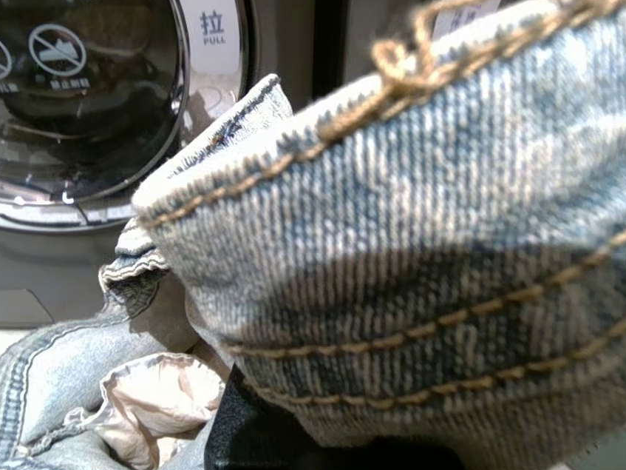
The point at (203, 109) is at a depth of 53.2cm.
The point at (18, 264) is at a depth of 70.5cm.
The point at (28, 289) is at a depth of 75.3cm.
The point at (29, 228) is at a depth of 62.4cm.
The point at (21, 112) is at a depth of 51.9cm.
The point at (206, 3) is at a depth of 45.1cm.
